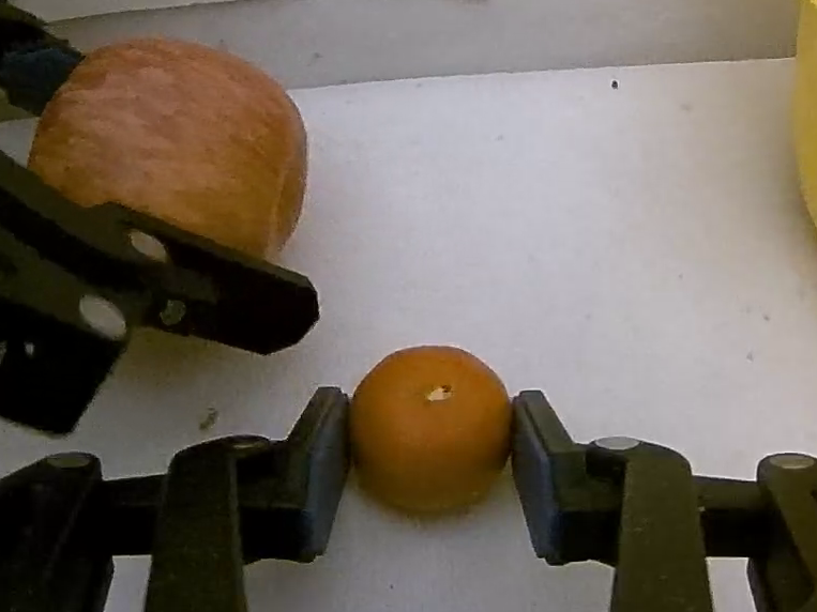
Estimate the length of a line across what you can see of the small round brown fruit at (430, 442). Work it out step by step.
Real size ≈ 3.0 cm
Endpoints: (430, 347), (430, 514)
Size in pixels = 514 − 347 = 167 px
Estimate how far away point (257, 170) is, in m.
0.157
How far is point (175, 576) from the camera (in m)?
0.065
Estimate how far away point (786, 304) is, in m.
0.204
